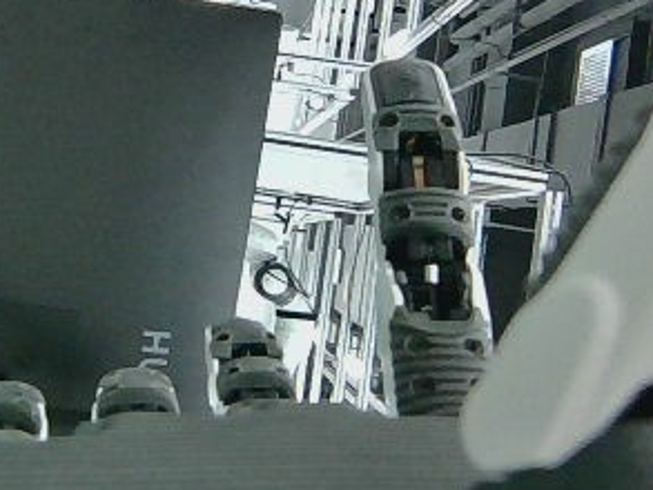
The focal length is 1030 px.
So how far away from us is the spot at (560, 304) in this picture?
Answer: 8.7 cm
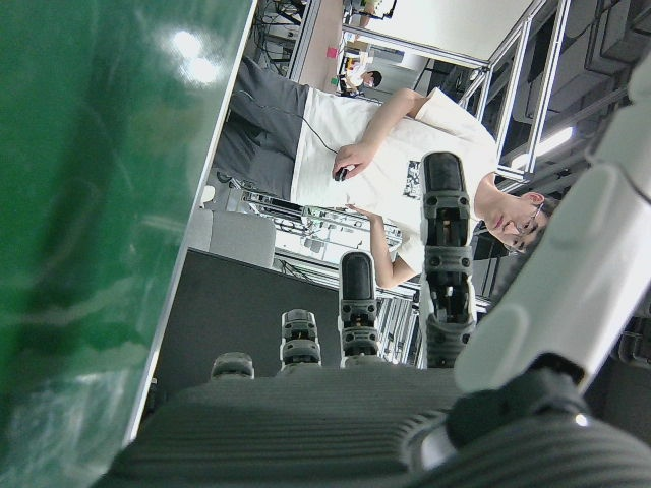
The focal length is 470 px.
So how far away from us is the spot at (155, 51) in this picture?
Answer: 13.3 cm
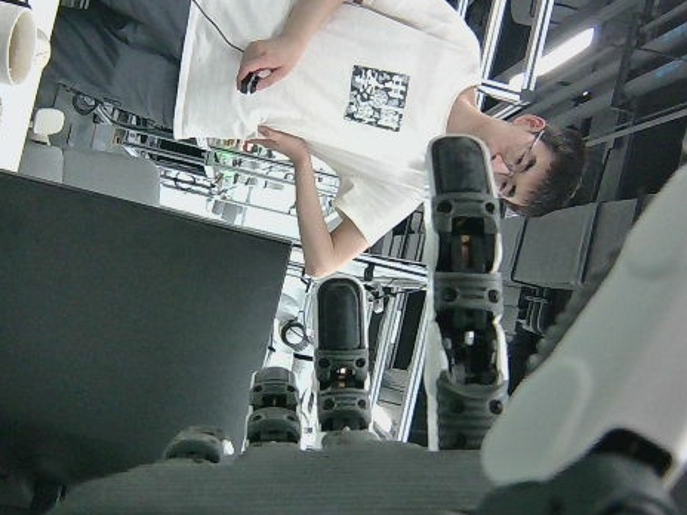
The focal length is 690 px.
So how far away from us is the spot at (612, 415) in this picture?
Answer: 7.8 cm
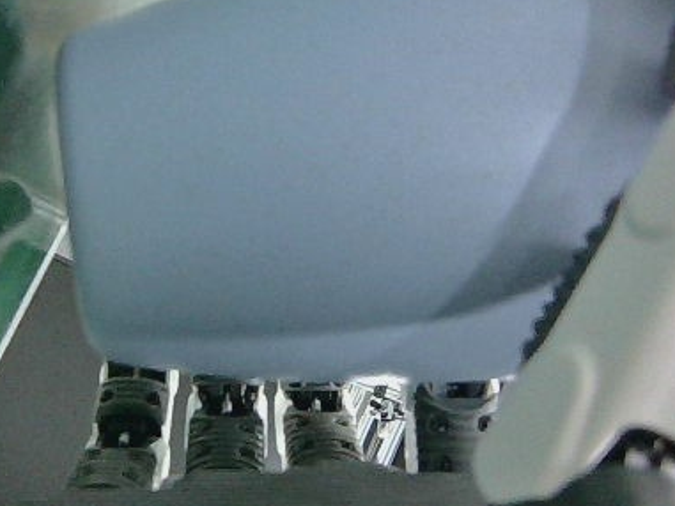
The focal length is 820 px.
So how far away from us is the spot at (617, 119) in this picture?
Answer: 10.2 cm
